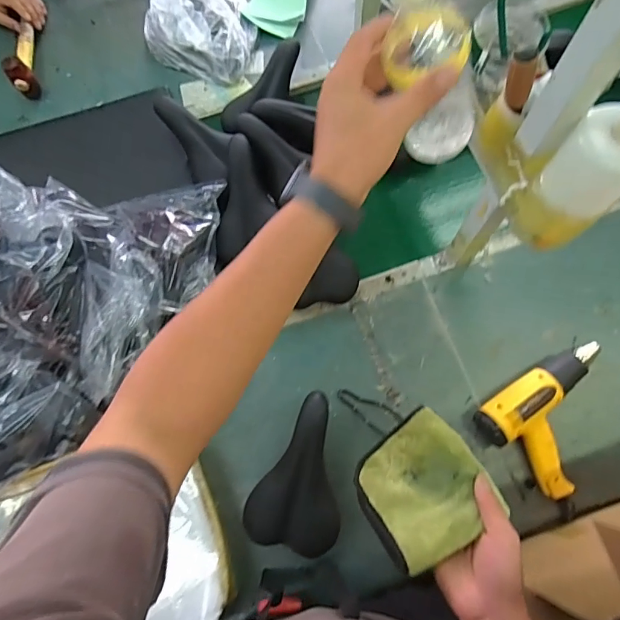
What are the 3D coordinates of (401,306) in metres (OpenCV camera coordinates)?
(0.184, -0.006, 0.895)

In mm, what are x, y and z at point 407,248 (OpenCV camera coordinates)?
(274, -173, 1249)

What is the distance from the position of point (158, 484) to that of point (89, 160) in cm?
81.3

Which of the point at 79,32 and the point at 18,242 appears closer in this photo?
the point at 18,242

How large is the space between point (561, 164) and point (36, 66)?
120.4 cm

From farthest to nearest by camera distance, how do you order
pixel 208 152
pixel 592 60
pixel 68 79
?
1. pixel 68 79
2. pixel 208 152
3. pixel 592 60

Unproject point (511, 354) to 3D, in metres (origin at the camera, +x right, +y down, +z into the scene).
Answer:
(0.411, 0.091, 0.901)

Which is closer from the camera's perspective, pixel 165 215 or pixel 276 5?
pixel 165 215

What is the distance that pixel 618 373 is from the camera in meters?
0.837

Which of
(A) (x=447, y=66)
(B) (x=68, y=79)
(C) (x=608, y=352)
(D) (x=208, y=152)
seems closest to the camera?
(A) (x=447, y=66)

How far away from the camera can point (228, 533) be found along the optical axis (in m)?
0.812

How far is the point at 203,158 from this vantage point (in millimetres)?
963

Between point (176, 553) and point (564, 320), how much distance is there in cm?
81.8

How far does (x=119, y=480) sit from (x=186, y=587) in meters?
0.522

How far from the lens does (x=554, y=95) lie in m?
0.489

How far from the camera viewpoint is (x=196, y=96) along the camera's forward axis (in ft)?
3.542

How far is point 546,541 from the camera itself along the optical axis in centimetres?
77.1

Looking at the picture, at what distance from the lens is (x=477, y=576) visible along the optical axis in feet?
1.515

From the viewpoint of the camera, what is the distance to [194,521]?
0.742 metres

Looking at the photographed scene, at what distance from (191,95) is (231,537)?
978mm

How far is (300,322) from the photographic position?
0.887 meters

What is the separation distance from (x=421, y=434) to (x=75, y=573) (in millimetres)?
387

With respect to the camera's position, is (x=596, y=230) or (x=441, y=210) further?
(x=441, y=210)
